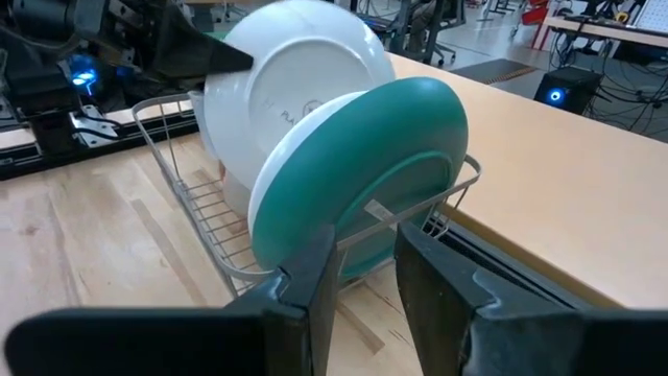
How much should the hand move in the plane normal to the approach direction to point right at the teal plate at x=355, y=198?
right by 0.6 cm, down by 4.4 cm

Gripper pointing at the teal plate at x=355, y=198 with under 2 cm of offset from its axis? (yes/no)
no

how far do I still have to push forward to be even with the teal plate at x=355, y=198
14.4 cm

